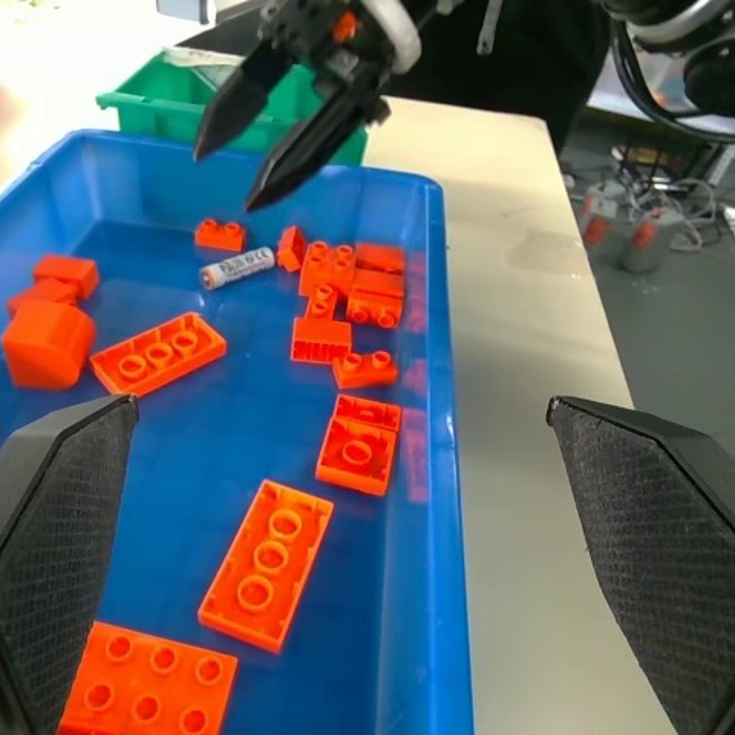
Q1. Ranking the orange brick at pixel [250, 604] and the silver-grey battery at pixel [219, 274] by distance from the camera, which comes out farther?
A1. the silver-grey battery

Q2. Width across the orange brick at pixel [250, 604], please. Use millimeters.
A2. 29 mm

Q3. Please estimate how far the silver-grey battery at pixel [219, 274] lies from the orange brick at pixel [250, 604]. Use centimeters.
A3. 18.8 cm

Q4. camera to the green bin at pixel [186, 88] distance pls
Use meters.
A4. 0.460 m

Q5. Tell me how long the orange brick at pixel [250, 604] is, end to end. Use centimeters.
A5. 5.8 cm

